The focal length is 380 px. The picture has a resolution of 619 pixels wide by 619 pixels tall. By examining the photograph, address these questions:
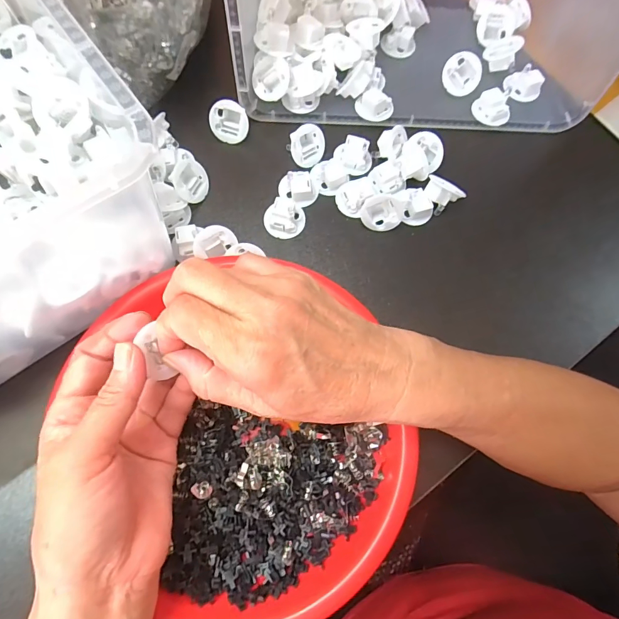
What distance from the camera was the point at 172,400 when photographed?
0.732 ft

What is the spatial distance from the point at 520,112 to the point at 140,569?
433 mm

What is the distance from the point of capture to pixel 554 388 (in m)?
0.231

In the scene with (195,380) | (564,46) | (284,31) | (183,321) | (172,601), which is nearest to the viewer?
(183,321)

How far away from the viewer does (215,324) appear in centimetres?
17.2

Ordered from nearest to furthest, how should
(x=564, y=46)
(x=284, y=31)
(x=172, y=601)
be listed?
(x=172, y=601)
(x=284, y=31)
(x=564, y=46)

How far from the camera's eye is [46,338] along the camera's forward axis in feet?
0.839

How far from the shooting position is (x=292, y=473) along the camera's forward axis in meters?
0.243

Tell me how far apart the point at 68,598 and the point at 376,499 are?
0.543 feet

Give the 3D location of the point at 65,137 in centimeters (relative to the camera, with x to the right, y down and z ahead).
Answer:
(-14.9, -10.5, 23.1)

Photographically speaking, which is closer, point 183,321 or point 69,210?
point 183,321

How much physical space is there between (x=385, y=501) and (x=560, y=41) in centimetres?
40.3

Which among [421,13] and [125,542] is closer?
[125,542]

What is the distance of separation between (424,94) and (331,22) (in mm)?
102

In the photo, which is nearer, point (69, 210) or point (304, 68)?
point (69, 210)

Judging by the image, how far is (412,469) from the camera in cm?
24.1

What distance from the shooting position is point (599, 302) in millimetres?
328

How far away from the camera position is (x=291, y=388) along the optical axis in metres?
0.175

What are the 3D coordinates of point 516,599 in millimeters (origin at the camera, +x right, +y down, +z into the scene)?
(172, 240, 314)

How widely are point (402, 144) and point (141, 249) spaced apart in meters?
0.223

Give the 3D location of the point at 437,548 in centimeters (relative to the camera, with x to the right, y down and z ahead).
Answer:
(15.7, 29.2, 46.4)

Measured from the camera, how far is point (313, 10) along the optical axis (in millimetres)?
315
